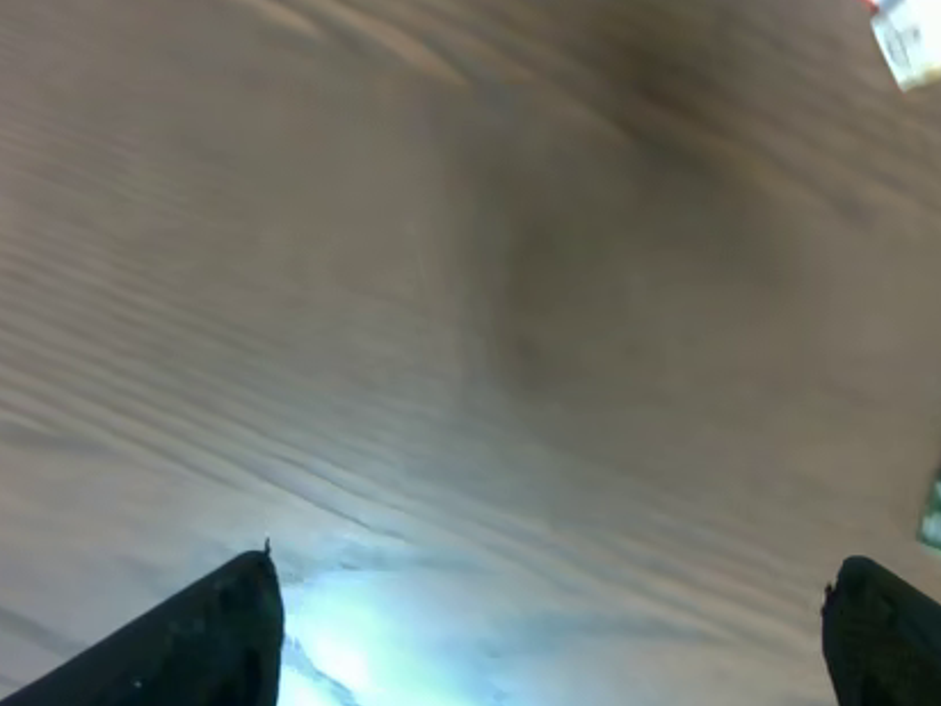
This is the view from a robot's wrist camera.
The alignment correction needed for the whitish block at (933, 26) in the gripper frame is 15.3 cm to the right and 5.3 cm up.
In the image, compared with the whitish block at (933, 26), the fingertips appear lower.
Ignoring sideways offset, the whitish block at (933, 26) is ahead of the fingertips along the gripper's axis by 25.2 cm.
